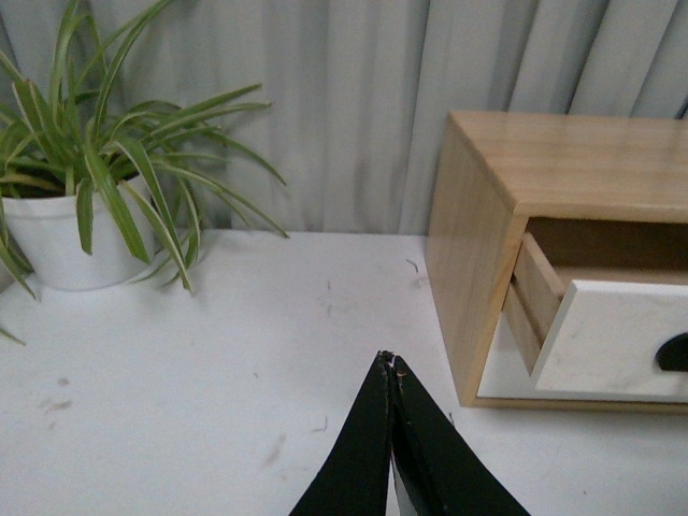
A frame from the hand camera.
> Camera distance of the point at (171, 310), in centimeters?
The point at (171, 310) sits about 50.9 cm away.
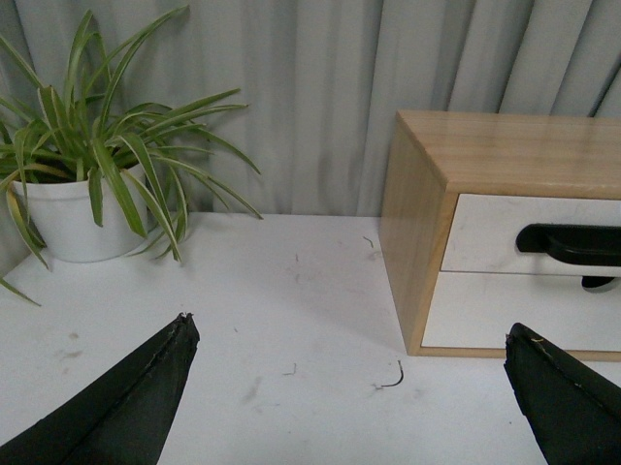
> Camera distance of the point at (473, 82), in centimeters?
The point at (473, 82) sits about 57.1 cm away.
